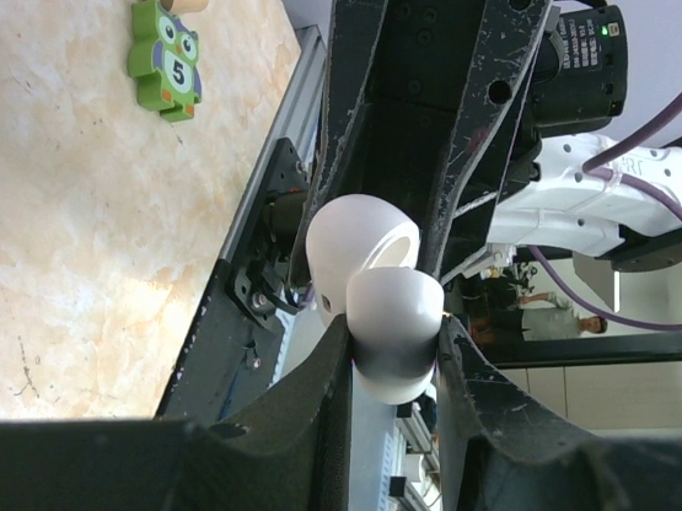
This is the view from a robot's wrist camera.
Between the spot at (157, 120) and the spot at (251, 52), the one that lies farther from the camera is the spot at (251, 52).
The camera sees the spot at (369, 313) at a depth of one hundred twenty-one millimetres.
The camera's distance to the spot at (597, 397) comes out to four thousand one hundred two millimetres.
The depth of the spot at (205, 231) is four hundred twenty-nine millimetres.
